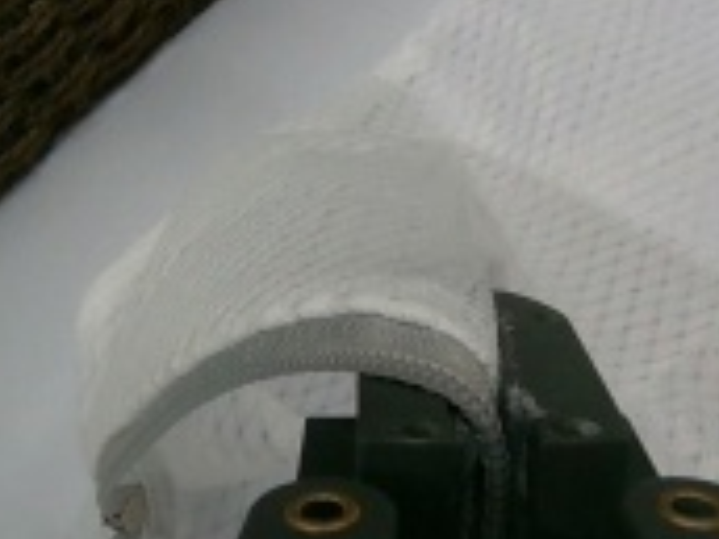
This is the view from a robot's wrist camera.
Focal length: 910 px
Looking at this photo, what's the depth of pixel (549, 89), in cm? 25.9 cm.
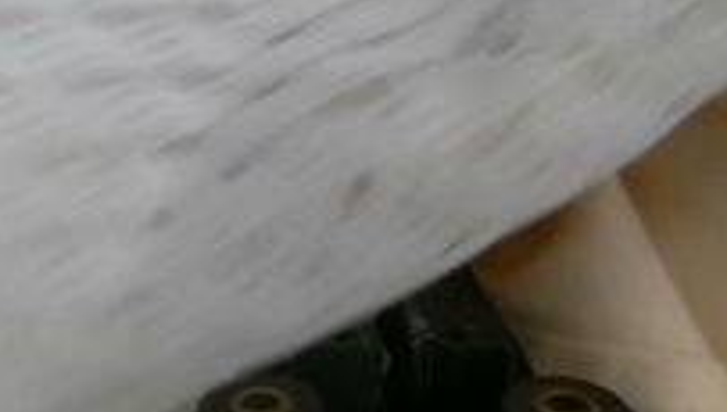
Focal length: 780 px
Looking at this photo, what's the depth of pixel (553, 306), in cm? 11.5 cm.
